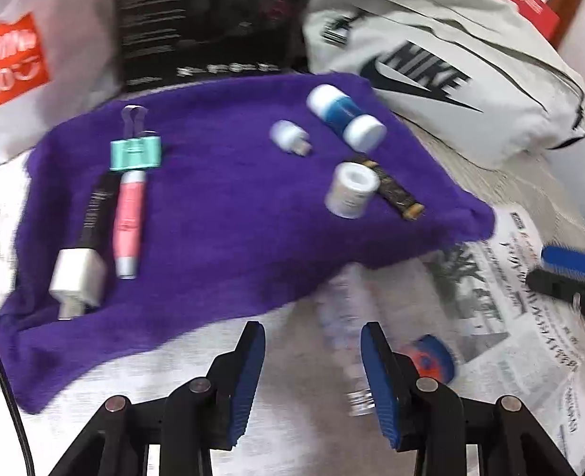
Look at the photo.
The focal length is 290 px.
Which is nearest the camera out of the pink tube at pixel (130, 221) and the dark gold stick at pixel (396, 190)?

The pink tube.

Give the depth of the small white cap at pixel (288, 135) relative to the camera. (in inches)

About 9.1 inches.

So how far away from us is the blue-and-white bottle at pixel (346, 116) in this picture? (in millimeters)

About 247 millimeters.

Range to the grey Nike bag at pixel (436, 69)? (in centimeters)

About 25.1 centimeters.

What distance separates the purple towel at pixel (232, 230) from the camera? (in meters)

About 0.194 meters.

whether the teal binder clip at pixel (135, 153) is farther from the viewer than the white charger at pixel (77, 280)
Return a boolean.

True

